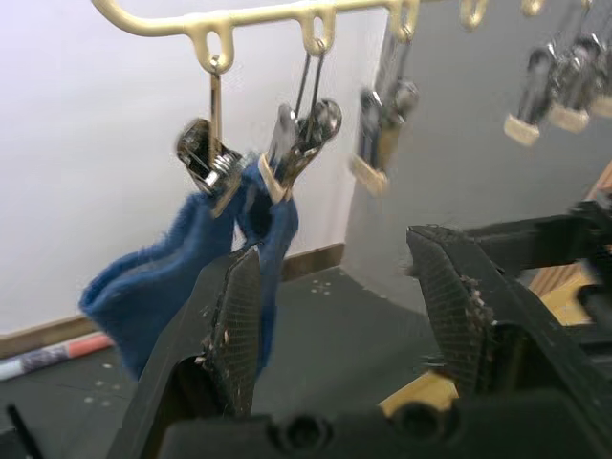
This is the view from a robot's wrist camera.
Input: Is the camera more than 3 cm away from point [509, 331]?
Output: Yes
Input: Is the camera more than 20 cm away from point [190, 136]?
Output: No
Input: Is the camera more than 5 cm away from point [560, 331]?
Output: Yes
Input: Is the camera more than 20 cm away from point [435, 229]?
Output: No
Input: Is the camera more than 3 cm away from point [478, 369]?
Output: Yes
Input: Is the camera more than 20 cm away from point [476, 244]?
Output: No
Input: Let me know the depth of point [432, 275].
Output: 8.7 cm
